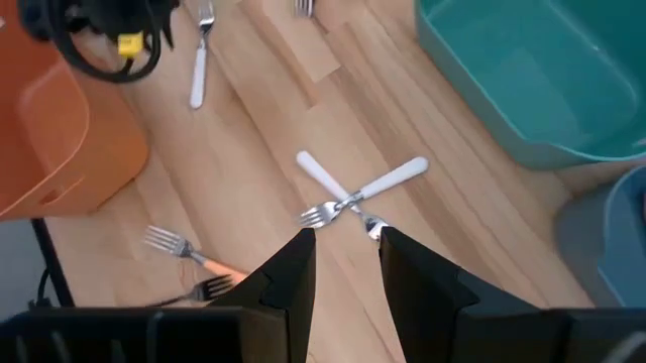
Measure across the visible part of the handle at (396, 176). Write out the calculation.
Actual size ≈ 8.2 cm
Endpoints: (363, 193), (427, 161)
Apparent size = √((427 − 363)² + (193 − 161)²) = 72 px
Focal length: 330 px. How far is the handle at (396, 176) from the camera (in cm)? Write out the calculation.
Depth = focal length × actual size ÷ apparent size = 330 × 8.2 ÷ 72 = 37.6 cm
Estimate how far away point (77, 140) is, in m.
0.475
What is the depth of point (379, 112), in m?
0.402
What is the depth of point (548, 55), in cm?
37.3
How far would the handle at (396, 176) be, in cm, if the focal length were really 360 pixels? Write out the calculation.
Depth = focal length × actual size ÷ apparent size = 360 × 8.2 ÷ 72 = 41.0 cm
